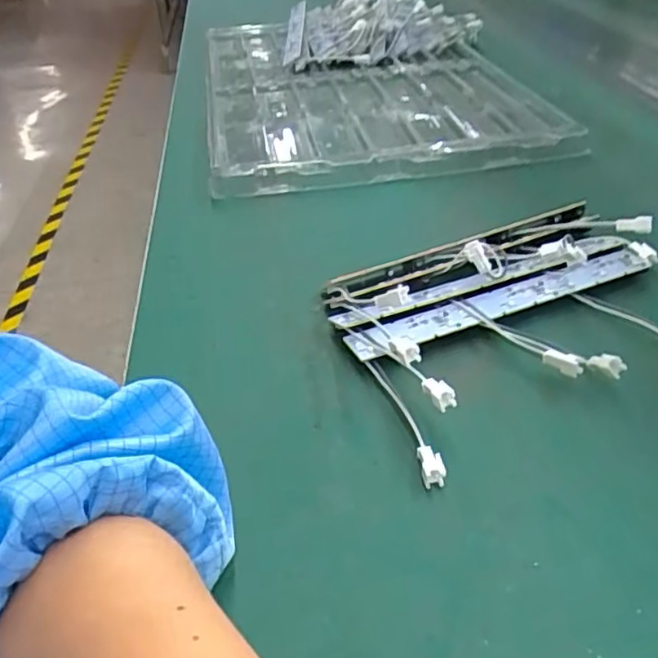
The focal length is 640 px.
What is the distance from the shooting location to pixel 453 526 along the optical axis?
26.4 cm

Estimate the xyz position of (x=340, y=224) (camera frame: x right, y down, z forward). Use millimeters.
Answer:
(9, -79, 486)

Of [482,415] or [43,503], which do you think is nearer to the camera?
[43,503]

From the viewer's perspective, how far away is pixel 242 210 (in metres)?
0.494

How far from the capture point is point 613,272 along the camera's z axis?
38.7 cm

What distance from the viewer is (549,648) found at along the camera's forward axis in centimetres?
22.2

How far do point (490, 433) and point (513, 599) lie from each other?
85 mm

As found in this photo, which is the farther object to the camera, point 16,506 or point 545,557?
point 545,557

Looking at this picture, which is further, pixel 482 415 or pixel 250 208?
pixel 250 208

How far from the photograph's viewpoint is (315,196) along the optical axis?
1.662 feet

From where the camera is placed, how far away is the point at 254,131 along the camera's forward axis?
0.619 m

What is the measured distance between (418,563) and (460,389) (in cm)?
10.2

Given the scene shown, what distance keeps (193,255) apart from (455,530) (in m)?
0.274

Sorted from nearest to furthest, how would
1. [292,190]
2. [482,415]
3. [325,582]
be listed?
[325,582] → [482,415] → [292,190]

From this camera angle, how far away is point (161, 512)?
0.706 ft

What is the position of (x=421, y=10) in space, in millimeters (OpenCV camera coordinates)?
(115, -395, 796)

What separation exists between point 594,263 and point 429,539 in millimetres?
217

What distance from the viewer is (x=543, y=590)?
0.784 ft

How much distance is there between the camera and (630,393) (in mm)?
319

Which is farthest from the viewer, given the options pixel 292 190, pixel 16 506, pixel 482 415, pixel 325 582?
pixel 292 190

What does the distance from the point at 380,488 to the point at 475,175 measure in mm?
324

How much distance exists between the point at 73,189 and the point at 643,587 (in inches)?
80.87

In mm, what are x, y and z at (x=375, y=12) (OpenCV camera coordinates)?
(58, -393, 798)
